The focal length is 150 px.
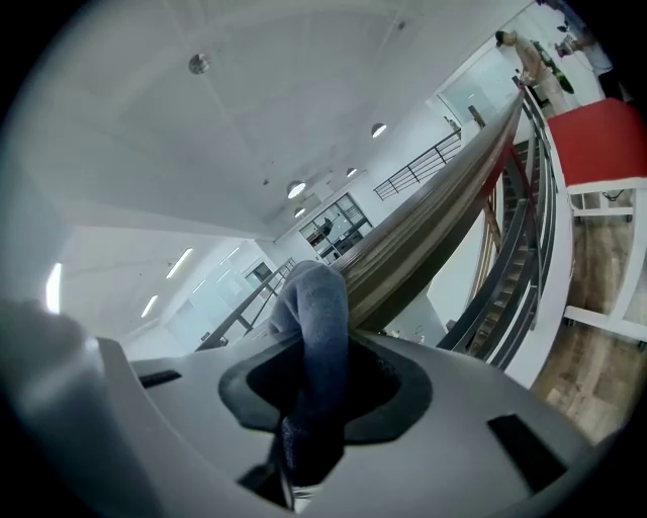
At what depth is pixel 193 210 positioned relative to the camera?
166.5 centimetres

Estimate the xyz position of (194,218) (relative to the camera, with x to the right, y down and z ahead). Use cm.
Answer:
(-171.3, -48.6, 165.7)

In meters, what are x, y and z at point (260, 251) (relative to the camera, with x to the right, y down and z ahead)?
(-2.077, -0.102, 4.839)

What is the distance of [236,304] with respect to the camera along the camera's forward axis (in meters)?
4.733

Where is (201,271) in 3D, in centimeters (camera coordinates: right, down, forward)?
(-449.2, 63.5, 477.1)

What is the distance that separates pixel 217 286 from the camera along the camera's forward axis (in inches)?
184.04

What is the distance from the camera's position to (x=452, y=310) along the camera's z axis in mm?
2112

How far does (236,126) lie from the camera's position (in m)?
1.829

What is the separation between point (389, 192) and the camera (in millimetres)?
7267

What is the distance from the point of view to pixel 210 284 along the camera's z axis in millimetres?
4626

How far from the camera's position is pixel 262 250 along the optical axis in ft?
16.046

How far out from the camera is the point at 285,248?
8021 mm
